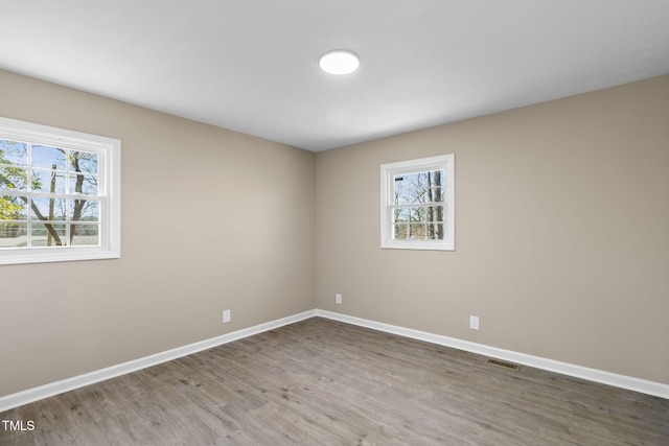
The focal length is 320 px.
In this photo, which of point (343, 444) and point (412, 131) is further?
point (412, 131)

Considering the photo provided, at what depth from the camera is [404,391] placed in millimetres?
2658

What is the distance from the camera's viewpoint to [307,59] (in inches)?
90.8

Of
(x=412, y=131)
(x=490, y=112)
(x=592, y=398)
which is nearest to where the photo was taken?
(x=592, y=398)

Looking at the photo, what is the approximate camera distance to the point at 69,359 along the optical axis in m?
2.68

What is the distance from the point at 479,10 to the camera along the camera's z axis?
1801 mm

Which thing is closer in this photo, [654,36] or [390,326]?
[654,36]

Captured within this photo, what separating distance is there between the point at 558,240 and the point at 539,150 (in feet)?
2.85

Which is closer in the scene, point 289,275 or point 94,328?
point 94,328

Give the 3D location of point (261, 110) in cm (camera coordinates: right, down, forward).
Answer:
(-74, -115, 329)

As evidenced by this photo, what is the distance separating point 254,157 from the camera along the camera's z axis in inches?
165

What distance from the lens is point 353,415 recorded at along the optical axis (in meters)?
2.33

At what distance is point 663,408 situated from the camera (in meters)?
2.37

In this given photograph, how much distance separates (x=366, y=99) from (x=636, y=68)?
6.76ft

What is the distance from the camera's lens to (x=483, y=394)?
260 centimetres

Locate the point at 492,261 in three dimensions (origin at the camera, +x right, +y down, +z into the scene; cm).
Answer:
(165, 40, 337)

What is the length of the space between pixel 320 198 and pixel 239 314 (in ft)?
6.68

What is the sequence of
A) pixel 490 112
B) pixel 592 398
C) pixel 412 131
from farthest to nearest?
pixel 412 131 > pixel 490 112 > pixel 592 398

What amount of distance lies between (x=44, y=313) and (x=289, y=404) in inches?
81.9

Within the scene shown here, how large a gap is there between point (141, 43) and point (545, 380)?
4057 mm

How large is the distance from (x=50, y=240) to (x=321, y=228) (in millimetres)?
3123

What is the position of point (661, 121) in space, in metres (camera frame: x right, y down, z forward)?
(2.59, -0.80, 2.56)

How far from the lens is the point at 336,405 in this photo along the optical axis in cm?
245
